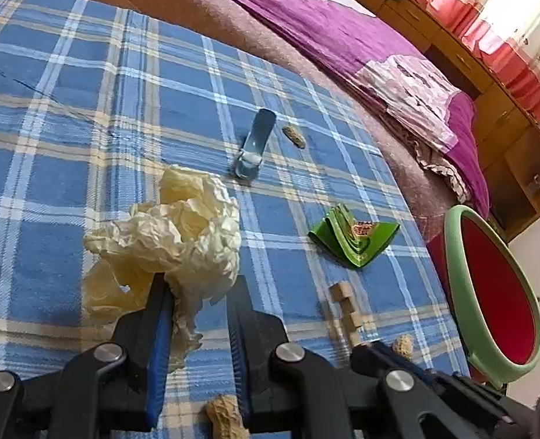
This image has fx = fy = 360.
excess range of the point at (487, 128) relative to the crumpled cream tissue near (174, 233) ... 2379 mm
